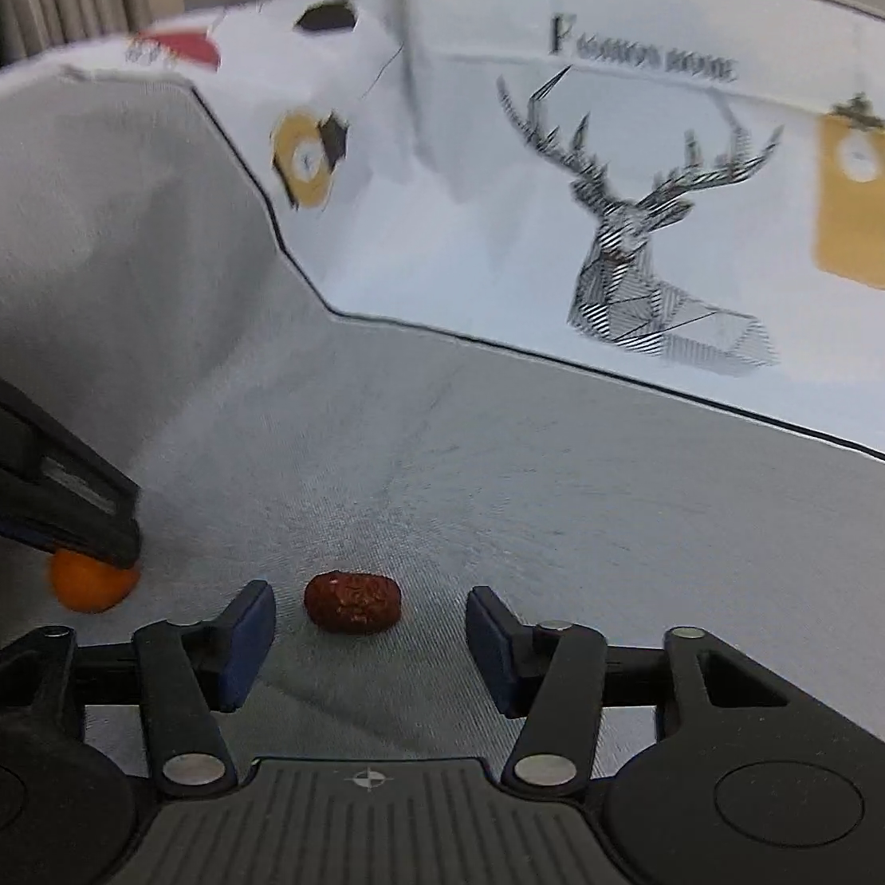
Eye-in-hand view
Q: If the image were rotated 90 degrees counterclockwise, would the wrinkled dark red date seen at x=352, y=604 be below or above the orange seen at x=86, y=586?
A: above
Q: To push the orange seen at x=86, y=586 away from the wrinkled dark red date seen at x=352, y=604, which side of the orange seen at x=86, y=586 does my hand go on, left or right, from the camera's view?
A: right
